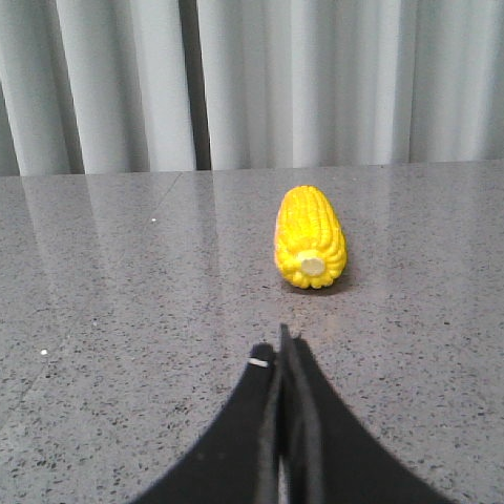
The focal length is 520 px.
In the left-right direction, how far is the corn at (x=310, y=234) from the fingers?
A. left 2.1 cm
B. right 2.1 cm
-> B. right 2.1 cm
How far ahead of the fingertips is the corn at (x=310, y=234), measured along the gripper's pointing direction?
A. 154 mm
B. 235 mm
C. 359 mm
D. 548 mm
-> B. 235 mm
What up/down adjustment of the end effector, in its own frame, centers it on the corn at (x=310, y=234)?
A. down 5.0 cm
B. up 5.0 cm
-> A. down 5.0 cm
